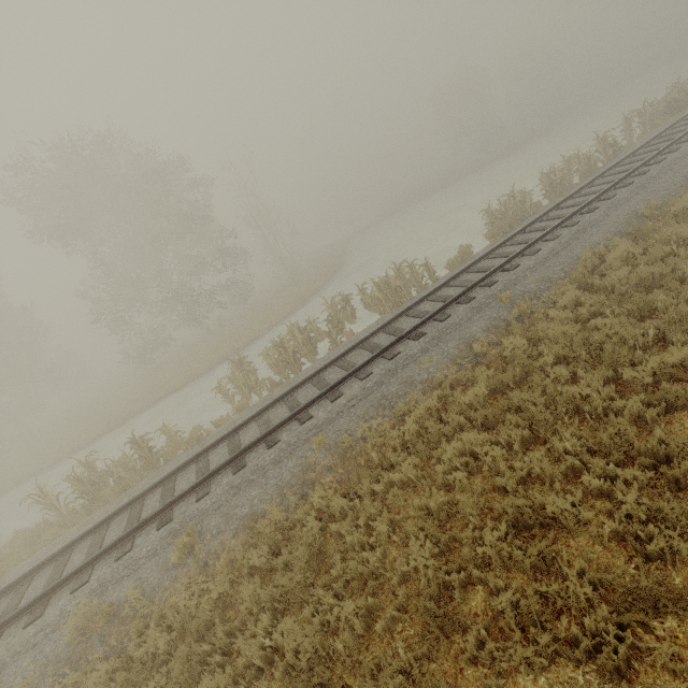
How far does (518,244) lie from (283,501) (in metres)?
11.5

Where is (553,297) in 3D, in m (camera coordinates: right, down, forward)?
(5.45, -1.22, 8.97)

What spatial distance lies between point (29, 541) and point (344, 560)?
12380 mm

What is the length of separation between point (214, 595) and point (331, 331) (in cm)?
939

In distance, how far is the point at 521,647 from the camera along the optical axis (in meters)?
3.50

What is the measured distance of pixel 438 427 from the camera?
6.80 meters

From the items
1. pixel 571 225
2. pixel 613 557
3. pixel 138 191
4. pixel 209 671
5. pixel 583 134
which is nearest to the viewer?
pixel 613 557

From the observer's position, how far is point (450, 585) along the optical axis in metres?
4.57

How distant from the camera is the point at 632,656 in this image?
336 centimetres

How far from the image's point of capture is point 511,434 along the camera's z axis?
5.96 m

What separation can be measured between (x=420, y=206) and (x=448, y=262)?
1245 inches

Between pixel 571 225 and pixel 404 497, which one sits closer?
pixel 404 497

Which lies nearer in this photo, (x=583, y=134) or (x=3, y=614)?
(x=3, y=614)

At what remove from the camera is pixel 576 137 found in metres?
32.1

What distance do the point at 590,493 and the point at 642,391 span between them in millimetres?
2159

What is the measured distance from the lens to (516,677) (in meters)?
3.61

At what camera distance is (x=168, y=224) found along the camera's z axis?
25.0 meters

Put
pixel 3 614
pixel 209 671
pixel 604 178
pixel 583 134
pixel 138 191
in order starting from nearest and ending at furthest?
1. pixel 209 671
2. pixel 3 614
3. pixel 604 178
4. pixel 138 191
5. pixel 583 134

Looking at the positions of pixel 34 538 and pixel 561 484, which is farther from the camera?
pixel 34 538

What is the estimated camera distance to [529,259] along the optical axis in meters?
10.9

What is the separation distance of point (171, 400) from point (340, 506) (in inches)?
689

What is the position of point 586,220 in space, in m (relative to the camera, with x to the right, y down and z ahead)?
(8.00, -4.06, 11.35)
